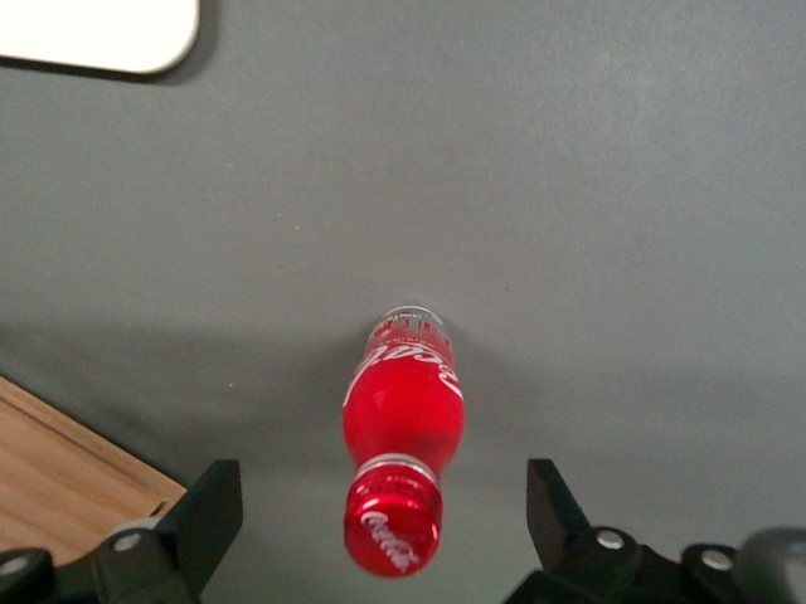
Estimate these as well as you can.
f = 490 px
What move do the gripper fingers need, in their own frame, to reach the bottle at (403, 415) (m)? Right by 0.008 metres, up by 0.011 metres and forward by 0.018 metres
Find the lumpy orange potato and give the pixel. This image doesn't seem to have a lumpy orange potato in it.
